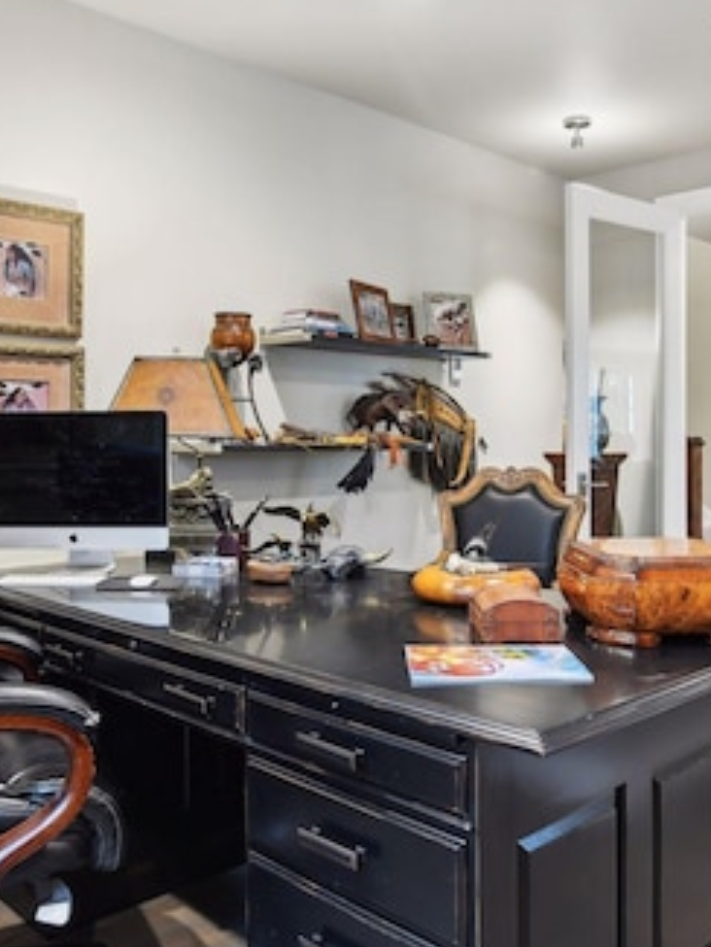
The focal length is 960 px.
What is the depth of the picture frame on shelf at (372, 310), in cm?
440.2
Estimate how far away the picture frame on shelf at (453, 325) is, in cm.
479.3
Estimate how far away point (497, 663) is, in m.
1.512
